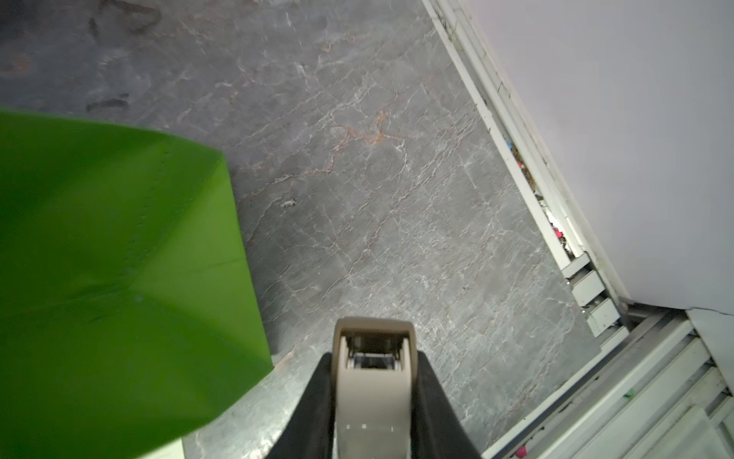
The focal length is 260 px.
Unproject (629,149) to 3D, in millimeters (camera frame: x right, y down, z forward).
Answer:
(224, -59, 221)

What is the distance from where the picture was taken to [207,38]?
205 millimetres

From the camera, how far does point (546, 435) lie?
0.22m

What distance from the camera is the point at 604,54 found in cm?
20.5

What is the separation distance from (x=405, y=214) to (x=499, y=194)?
9.1cm

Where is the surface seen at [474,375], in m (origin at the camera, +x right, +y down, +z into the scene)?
(0.086, 0.116, 0.210)

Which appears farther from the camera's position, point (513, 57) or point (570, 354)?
point (513, 57)

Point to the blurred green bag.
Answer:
[111,258]

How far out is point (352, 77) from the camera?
0.22m

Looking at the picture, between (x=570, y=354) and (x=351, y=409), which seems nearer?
(x=351, y=409)

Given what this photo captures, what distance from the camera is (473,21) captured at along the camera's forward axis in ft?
0.84

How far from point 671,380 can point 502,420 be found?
178mm

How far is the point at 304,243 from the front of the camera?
199 mm

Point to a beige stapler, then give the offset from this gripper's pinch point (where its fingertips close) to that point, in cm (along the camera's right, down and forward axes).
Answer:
[371, 406], offset (0.0, 0.0, -1.9)

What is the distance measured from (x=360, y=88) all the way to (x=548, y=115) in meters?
0.19

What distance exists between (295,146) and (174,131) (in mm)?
89

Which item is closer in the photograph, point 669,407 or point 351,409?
point 351,409

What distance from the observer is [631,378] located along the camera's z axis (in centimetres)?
23.9

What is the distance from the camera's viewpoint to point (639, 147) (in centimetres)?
21.5
